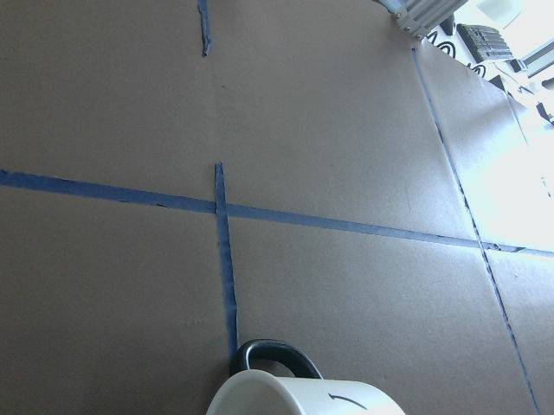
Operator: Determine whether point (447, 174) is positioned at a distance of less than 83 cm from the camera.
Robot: yes
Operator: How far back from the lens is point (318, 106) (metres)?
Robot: 0.428
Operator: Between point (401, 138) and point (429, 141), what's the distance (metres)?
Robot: 0.076
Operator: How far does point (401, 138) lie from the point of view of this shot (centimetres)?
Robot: 51.6
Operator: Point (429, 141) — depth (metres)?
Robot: 0.567
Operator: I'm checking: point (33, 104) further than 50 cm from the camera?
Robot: no
